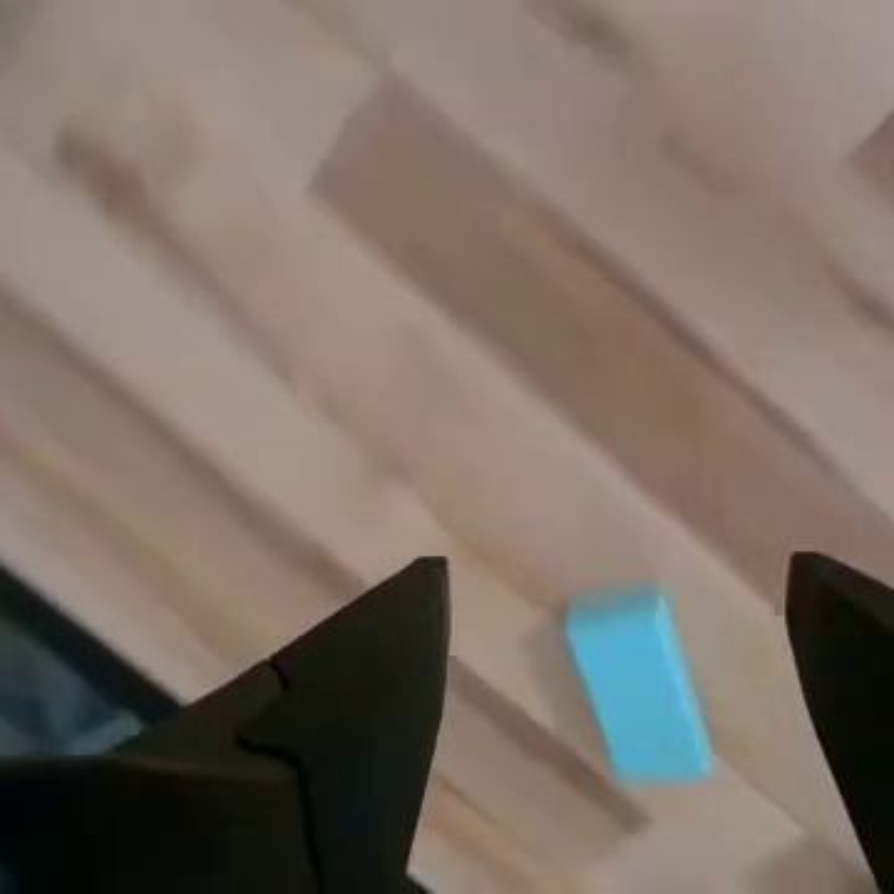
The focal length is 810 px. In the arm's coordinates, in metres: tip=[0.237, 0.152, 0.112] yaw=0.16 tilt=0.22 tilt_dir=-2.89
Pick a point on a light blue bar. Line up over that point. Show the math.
Light blue bar: at (639, 684)
Where the gripper would land: (690, 355)
Offset right in the image ~ -0.009 m
Offset up in the image ~ -0.104 m
Image right, in the arm's axes = (cos(yaw), sin(yaw)) = (cos(0.16), sin(0.16)) = (0.987, 0.159)
Image up, in the arm's axes = (-sin(yaw), cos(yaw)) = (-0.159, 0.987)
Move = offset right * image right + offset up * image up = -0.009 * (0.987, 0.159) + (-0.104) * (-0.159, 0.987) = (0.008, -0.104) m
Goal = tip + move = (0.237, 0.152) + (0.008, -0.104) = (0.245, 0.048) m
Distance to move = sqrt(0.008**2 + (-0.104)**2) = 0.104 m
Lined up before moving (within 0.02 m)? 0.104 >= 0.02, so no
